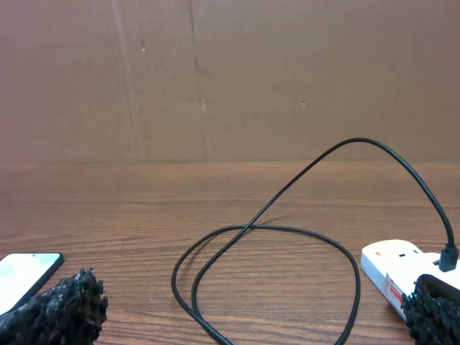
The Euclidean distance from the gripper fingertips to the phone seen at (1,292) is 0.379 m.
